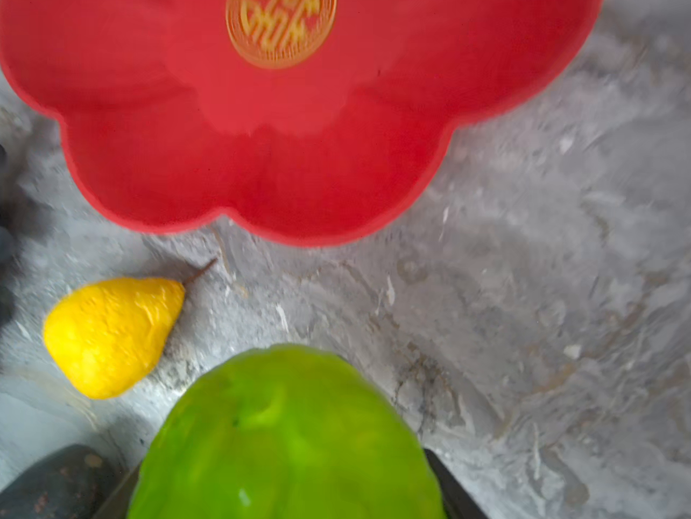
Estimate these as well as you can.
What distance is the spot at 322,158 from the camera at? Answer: 0.174 metres.
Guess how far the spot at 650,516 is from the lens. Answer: 0.174 metres.
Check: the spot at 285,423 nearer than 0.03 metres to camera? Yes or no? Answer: No.
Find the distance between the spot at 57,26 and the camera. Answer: 0.158 metres.
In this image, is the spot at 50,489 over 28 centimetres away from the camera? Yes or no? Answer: No.
